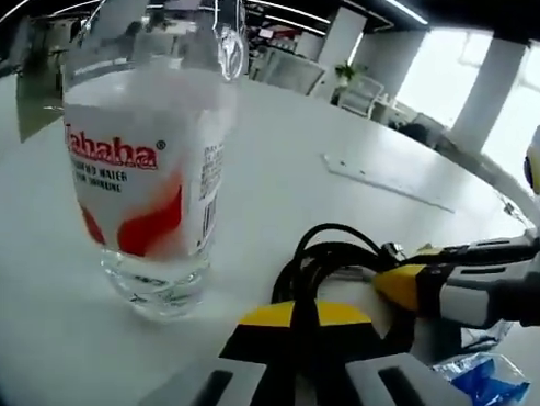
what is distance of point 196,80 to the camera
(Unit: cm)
It's roughly 4.3 cm from the lens.
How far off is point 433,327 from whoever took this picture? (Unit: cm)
That's 13.7 cm.
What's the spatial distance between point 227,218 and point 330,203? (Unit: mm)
About 117 mm apart.
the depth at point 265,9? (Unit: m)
Around 2.246 m.
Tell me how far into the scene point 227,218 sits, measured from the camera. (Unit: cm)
Roughly 18.6 cm.
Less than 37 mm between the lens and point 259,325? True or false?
False
